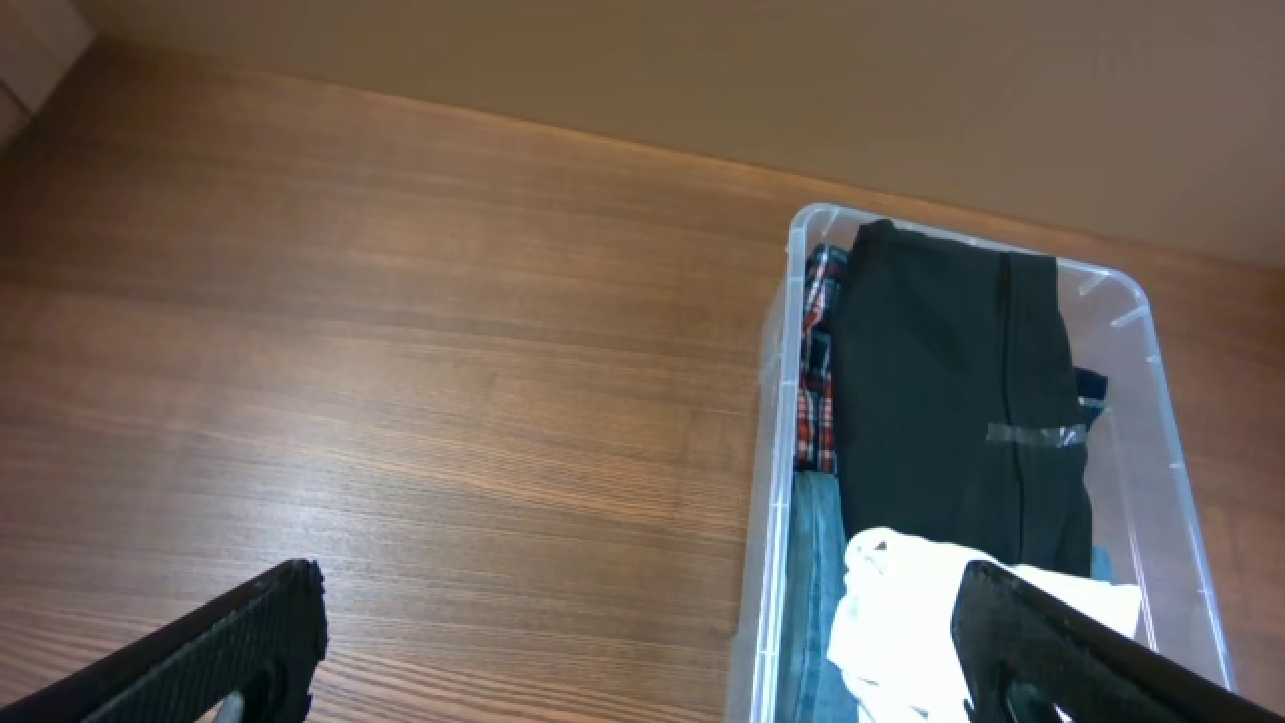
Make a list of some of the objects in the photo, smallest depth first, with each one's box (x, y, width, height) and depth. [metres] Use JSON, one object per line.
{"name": "white cloth", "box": [827, 528, 313, 195], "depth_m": 0.368}
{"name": "blue denim garment", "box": [775, 472, 82, 251], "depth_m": 0.374}
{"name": "black folded garment", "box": [833, 221, 259, 355], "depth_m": 0.433}
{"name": "clear plastic bin", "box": [725, 205, 510, 516], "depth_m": 0.444}
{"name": "red plaid shirt", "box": [795, 245, 54, 229], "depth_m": 0.477}

